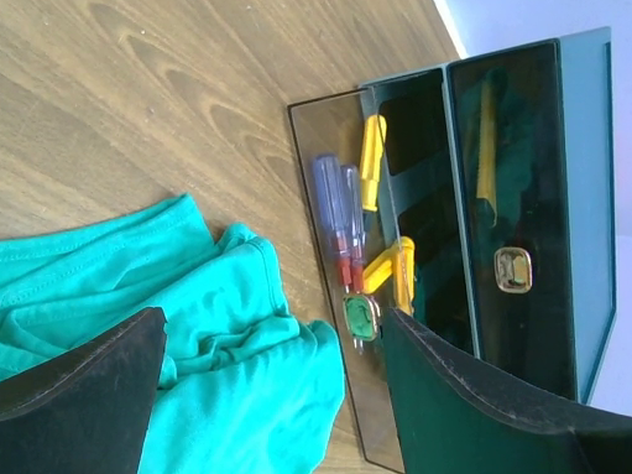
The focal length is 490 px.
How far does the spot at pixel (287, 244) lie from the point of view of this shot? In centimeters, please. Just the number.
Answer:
36.3
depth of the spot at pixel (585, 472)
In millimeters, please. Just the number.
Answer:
49
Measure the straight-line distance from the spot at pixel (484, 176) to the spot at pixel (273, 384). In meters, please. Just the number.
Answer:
0.245
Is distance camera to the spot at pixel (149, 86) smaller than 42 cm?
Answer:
yes
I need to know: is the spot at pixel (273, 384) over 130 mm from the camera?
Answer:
yes
